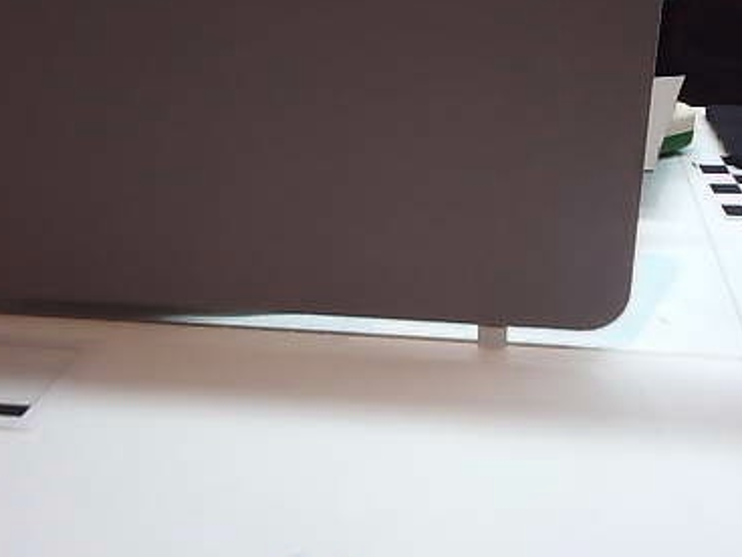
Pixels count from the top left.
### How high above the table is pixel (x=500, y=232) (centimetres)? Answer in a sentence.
Relative to the table, the height of pixel (x=500, y=232) is 10.1 centimeters.

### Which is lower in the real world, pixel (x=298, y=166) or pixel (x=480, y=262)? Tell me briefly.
Of pixel (x=298, y=166) and pixel (x=480, y=262), pixel (x=480, y=262) is lower.

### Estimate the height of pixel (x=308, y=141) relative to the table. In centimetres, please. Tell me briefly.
Measured up from the table, pixel (x=308, y=141) is at 16.6 centimeters.

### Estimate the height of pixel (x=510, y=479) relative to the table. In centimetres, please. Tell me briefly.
Pixel (x=510, y=479) is 0.0 centimeters above the table.

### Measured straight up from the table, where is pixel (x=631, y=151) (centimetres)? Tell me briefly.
Measured up from the table, pixel (x=631, y=151) is at 16.7 centimeters.

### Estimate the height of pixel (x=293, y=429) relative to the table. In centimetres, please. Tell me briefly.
Pixel (x=293, y=429) is 0.0 centimeters above the table.

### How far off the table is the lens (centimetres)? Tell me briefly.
The camera is 37.1 centimeters above the table.

